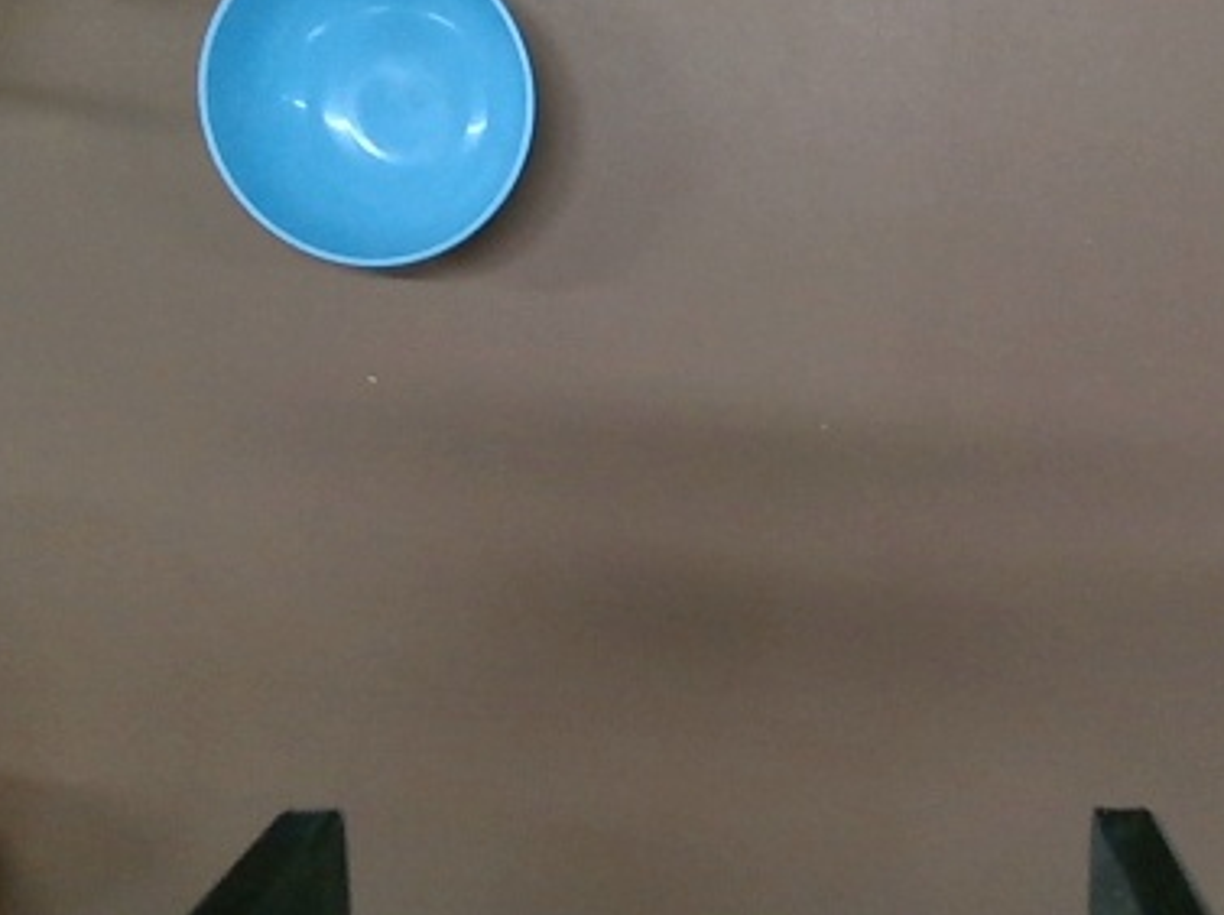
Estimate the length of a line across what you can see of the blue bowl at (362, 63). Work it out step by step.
True size ≈ 13.1 cm
Edge pixels: (199, 95), (530, 95)
Size in pixels = 530 - 199 = 331 px
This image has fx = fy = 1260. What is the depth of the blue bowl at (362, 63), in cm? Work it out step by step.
Distance = focal length × true size / size in pixels = 1260 × 13.1 / 331 = 49.9 cm
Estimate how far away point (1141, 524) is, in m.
0.59
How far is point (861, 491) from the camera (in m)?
0.58
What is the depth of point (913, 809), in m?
0.61
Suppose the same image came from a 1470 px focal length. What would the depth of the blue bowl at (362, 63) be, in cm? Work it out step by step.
Distance = focal length × true size / size in pixels = 1470 × 13.1 / 331 = 58.2 cm
